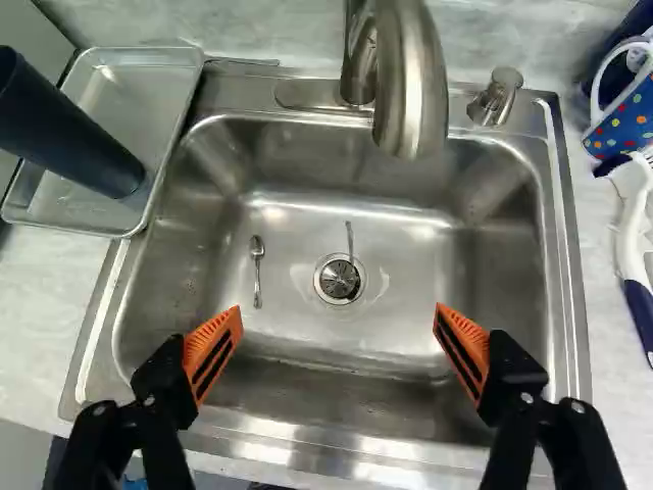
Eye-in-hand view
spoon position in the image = (256, 272)
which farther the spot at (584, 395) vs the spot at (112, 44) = the spot at (112, 44)
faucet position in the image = (411, 82)
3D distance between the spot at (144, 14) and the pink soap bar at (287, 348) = pink soap bar not found
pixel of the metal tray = (168, 93)
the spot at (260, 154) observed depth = 45.7 centimeters
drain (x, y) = (339, 279)
